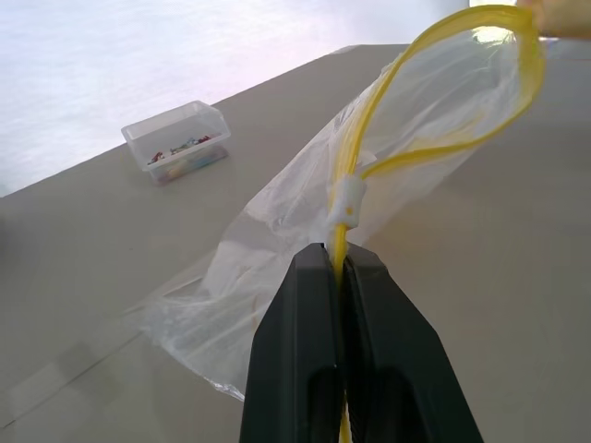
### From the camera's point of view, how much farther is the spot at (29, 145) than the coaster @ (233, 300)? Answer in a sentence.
I don't see any coaster in this image.

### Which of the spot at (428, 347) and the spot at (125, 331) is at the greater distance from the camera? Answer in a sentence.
The more distant is the spot at (125, 331).

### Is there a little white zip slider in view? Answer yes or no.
yes

